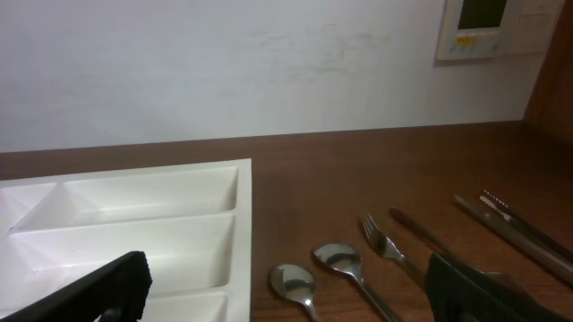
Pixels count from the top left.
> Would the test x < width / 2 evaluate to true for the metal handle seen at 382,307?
No
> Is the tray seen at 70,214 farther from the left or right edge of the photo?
Right
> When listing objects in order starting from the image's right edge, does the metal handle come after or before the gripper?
Before
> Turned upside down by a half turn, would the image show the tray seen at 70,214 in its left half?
No
